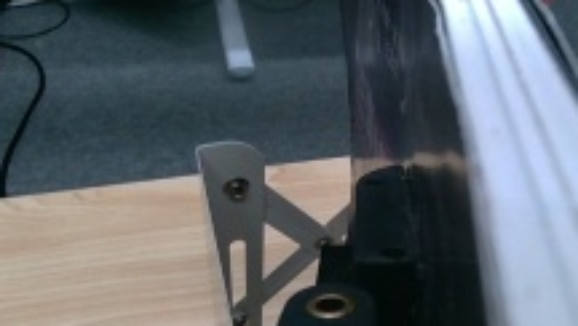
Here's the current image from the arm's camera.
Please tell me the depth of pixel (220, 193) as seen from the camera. 0.213 m.
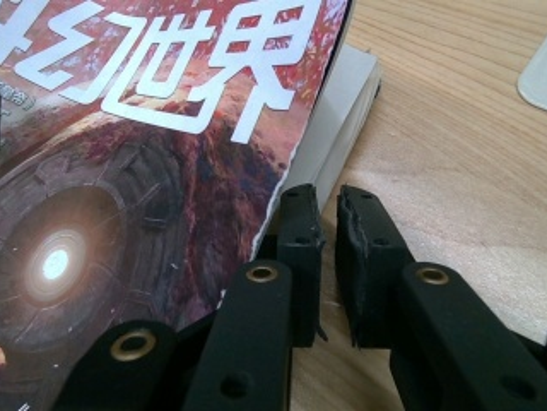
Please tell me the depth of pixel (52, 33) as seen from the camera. 0.146 m.
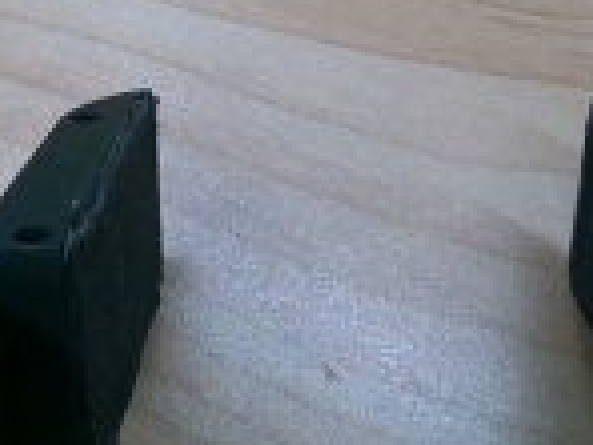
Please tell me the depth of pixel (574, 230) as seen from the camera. 0.108 m.
